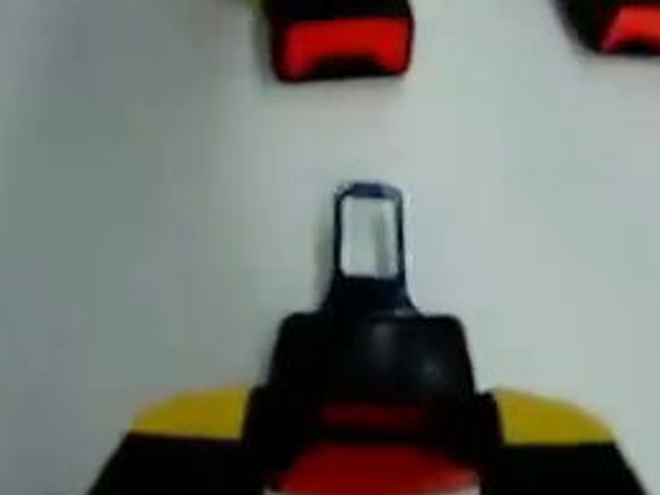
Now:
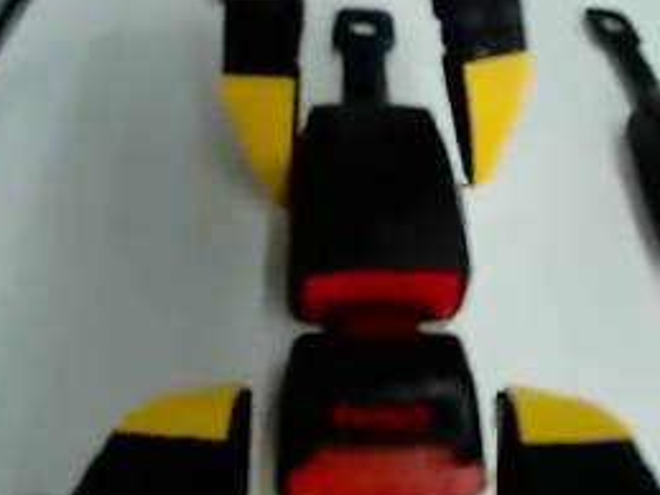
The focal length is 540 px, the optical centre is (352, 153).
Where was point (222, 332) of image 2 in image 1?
[213, 99]
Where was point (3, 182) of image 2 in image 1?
[20, 27]
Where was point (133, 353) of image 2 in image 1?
[138, 123]
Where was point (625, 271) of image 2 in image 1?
[547, 55]
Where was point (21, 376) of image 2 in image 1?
[39, 158]
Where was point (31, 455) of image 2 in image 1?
[46, 219]
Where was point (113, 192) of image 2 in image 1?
[118, 18]
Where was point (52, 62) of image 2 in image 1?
out of view
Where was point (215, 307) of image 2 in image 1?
[206, 82]
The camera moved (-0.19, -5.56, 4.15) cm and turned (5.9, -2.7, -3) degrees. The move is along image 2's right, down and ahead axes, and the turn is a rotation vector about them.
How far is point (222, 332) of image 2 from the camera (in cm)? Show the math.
Same point in image 1: (213, 99)
Lens distortion: too large to triangulate
Depth by eye: about 15.2 cm
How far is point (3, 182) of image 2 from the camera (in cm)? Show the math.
Same point in image 1: (20, 27)
Lens distortion: too large to triangulate
Depth by eye: about 18.3 cm
